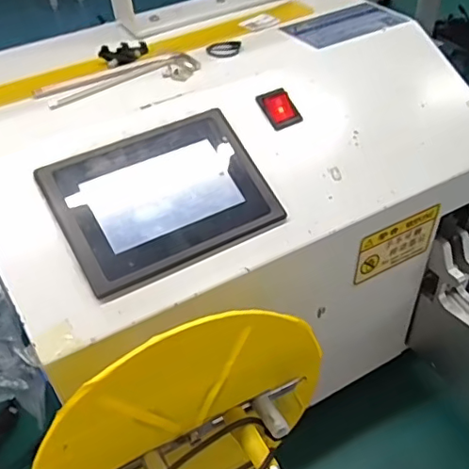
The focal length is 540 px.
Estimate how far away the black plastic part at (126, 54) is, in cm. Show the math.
Edges: (98, 56), (148, 48)
True size ≈ 4.1 cm
Size in the image = √((148 - 98)² + (56 - 48)²) = 51 px
Depth = focal length × true size / size in the image = 540 × 4.1 / 51 = 43.4 cm
